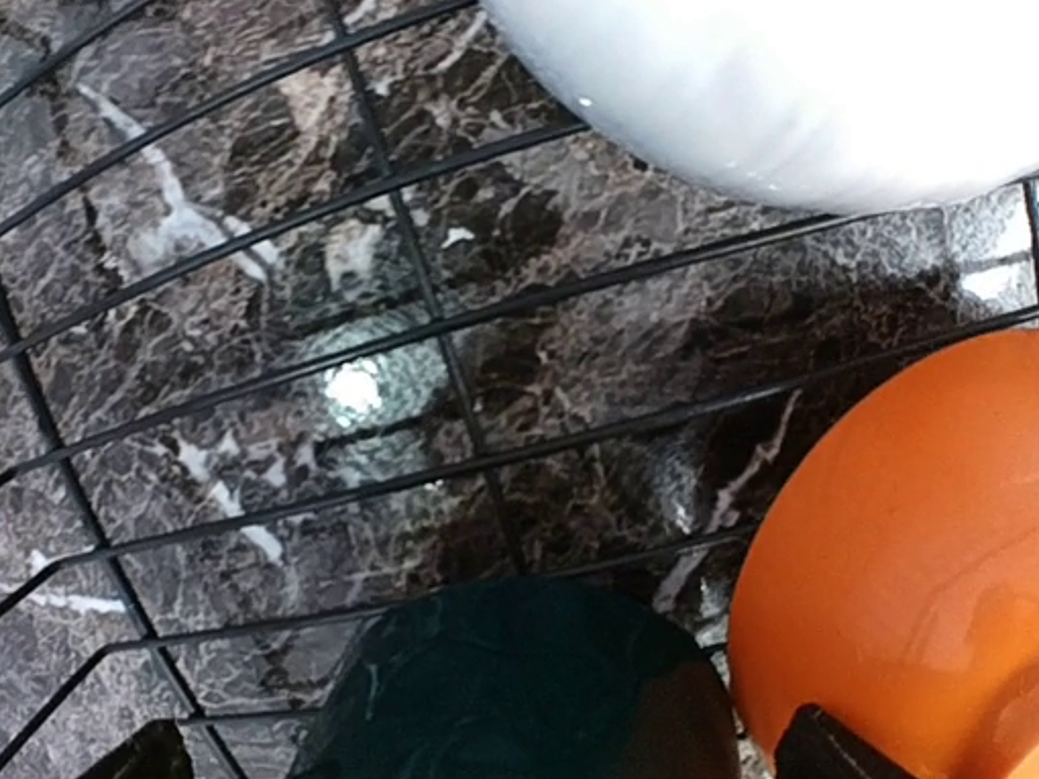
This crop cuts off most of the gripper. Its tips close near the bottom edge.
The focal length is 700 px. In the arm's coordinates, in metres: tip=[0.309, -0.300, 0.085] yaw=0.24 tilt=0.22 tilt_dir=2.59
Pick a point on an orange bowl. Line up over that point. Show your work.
Orange bowl: pixel (938, 588)
Spot straight below the gripper: (486, 763)
Gap right in the picture ≈ 0.061 m
Gap up in the picture ≈ 0.030 m
Picture right, in the arm's axes = (cos(yaw), sin(yaw)) = (cos(0.24), sin(0.24)) = (0.971, 0.238)
Picture up, in the arm's axes = (-sin(yaw), cos(yaw)) = (-0.238, 0.971)
Move = gap right * picture right + gap up * picture up = 0.061 * (0.971, 0.238) + 0.030 * (-0.238, 0.971) = (0.052, 0.044) m
Target = tip + move = (0.309, -0.300) + (0.052, 0.044) = (0.361, -0.256) m
Distance to move = sqrt(0.052^2 + 0.044^2) = 0.068 m
Lined up to begin with (within 0.02 m)? 0.068 >= 0.02, so no
